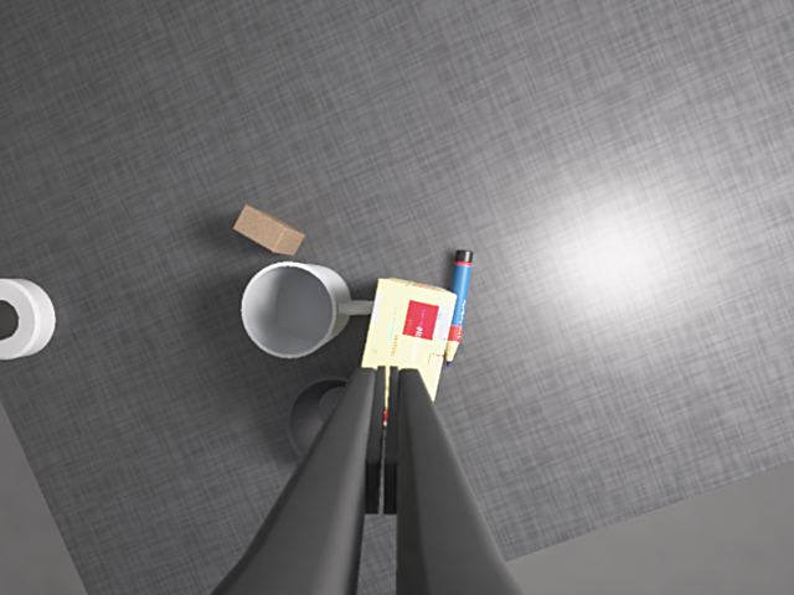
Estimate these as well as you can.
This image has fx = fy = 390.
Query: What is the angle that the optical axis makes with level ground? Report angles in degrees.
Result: ~86 degrees.
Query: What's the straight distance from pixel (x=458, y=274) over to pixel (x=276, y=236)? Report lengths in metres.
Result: ~0.182 m.
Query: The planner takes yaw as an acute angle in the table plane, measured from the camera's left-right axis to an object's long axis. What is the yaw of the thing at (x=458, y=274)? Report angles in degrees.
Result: ~82 degrees.
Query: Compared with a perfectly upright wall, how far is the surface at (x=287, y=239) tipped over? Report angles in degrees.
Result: ~1 degree.
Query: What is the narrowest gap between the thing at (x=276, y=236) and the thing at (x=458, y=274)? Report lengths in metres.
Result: ~0.163 m.
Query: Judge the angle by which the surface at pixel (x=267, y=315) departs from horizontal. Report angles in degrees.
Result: ~90 degrees.
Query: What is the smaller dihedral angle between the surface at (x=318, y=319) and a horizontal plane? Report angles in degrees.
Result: ~0 degrees.
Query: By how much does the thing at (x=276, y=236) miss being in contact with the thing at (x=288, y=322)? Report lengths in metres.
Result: ~0.014 m.
